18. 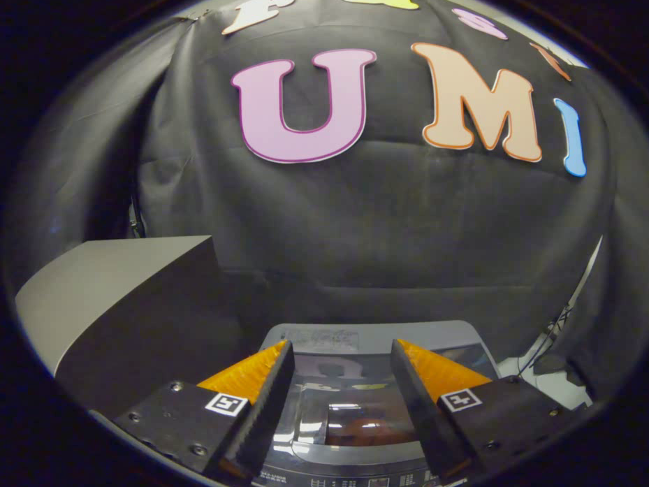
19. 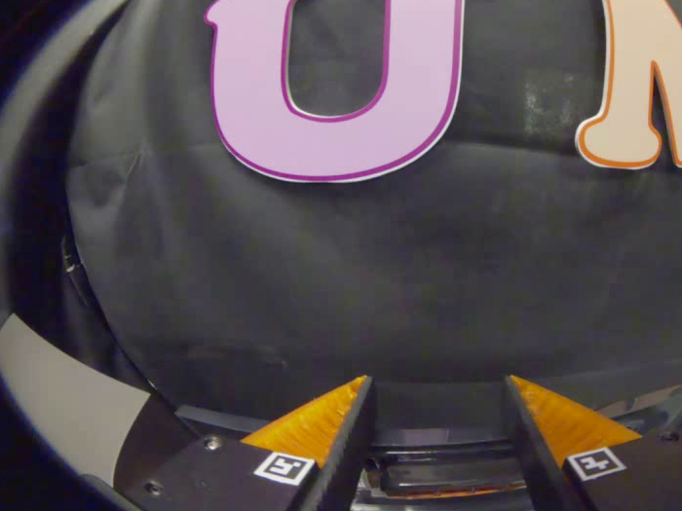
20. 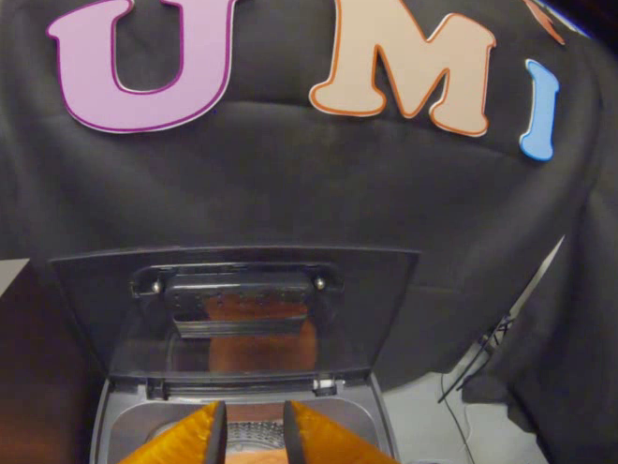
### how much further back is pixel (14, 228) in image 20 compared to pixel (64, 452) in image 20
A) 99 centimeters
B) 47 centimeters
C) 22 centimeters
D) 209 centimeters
C

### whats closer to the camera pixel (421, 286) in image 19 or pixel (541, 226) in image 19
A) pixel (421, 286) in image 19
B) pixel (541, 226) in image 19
B

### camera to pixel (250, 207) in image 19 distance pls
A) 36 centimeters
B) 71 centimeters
A

